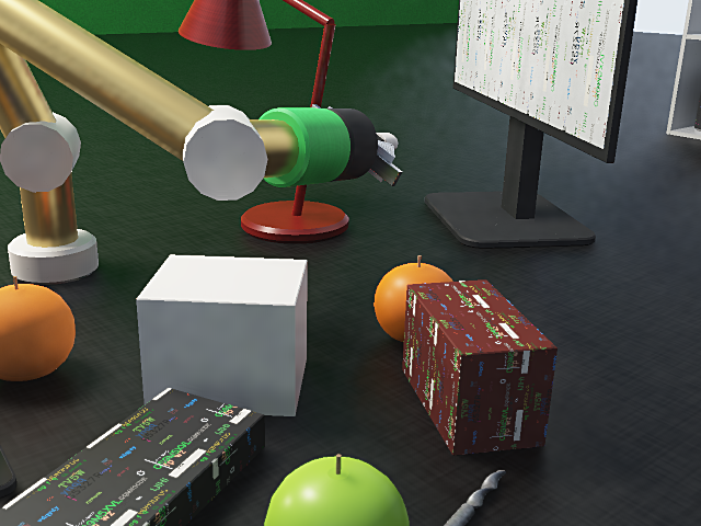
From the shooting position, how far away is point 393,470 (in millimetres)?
500

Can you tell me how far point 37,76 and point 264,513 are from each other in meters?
2.20

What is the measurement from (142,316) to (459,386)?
8.67 inches

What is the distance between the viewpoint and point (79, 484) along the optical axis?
1.423ft

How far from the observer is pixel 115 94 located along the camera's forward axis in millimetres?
645

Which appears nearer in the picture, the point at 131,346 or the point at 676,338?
the point at 131,346

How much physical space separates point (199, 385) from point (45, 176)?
1.052 feet

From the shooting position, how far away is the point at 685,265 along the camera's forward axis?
879mm

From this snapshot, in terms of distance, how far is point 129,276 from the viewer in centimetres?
80.5

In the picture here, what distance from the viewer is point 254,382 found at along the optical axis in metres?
0.55

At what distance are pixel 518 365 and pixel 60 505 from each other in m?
0.29

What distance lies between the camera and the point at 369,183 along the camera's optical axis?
1194mm

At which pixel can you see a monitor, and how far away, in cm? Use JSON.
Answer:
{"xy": [542, 89], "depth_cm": 87.7}

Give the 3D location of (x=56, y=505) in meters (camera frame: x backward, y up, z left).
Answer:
(-0.416, -0.132, 0.159)

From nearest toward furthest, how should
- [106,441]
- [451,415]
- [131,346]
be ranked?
[106,441] < [451,415] < [131,346]

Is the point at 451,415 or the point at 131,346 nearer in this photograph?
the point at 451,415

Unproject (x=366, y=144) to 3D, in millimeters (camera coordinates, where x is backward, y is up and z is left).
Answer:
(-761, 117, -16)

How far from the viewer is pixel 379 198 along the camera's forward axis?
111.3 centimetres

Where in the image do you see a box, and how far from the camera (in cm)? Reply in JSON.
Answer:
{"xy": [478, 366], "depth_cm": 49.7}
